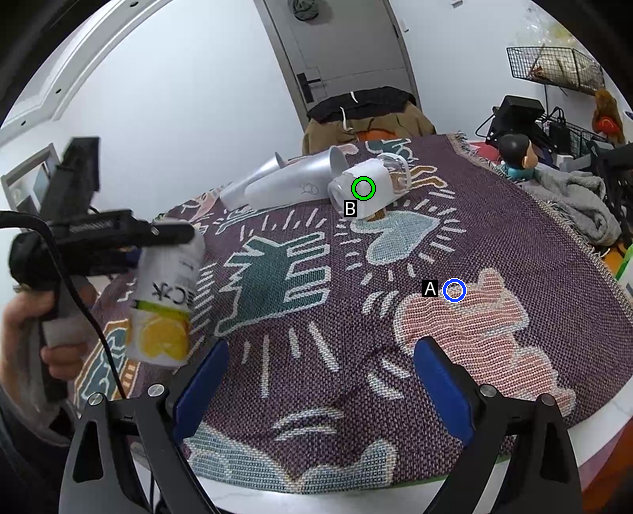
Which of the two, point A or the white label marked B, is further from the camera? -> the white label marked B
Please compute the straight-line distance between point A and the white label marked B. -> approx. 0.162 metres
